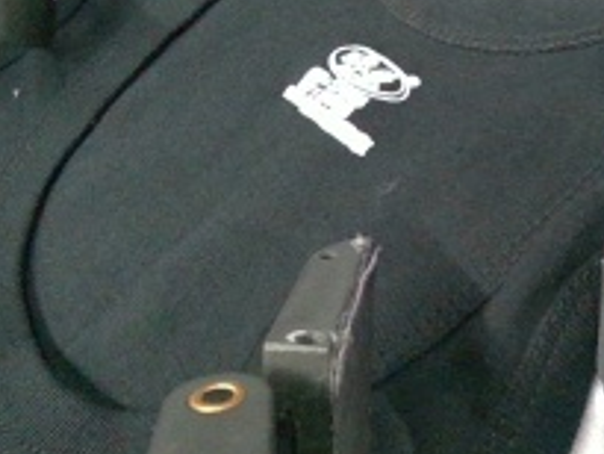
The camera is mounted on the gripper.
The camera sees the surface at x=534, y=257 at a depth of 3.7in.
Between the surface at x=573, y=249 and the surface at x=237, y=190, the one that lies farther from the camera is the surface at x=237, y=190.
Relative to the camera, the surface at x=166, y=166 sits at a depth of 6.4in.
Straight-line distance, the surface at x=355, y=352 to the surface at x=573, y=249: 1.5in.
The straight-line distance between the surface at x=54, y=375 and the surface at x=151, y=361 is 0.7in.
The depth at the surface at x=54, y=375 is 4.9in.
The estimated distance from the surface at x=534, y=257 to the surface at x=166, y=166 is 3.8in.
